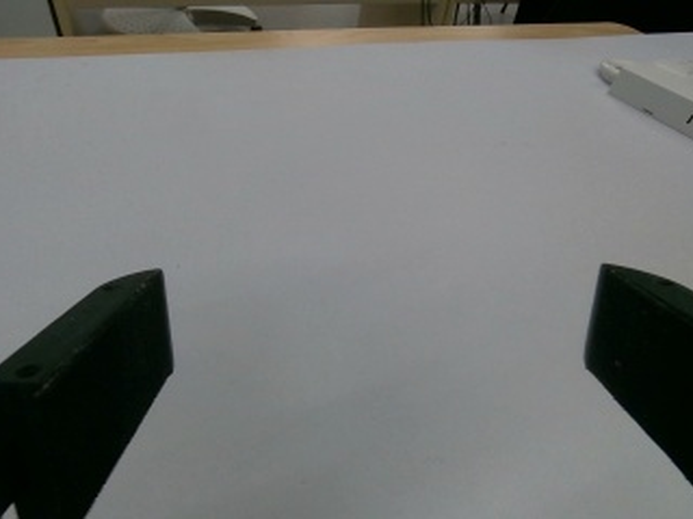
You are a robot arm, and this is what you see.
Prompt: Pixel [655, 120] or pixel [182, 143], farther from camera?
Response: pixel [655, 120]

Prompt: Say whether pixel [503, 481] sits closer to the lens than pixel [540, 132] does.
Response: Yes.

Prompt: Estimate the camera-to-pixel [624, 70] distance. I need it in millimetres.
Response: 395

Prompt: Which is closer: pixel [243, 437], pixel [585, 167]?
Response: pixel [243, 437]

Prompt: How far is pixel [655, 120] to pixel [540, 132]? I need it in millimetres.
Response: 118

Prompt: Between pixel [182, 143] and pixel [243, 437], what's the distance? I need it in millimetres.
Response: 185

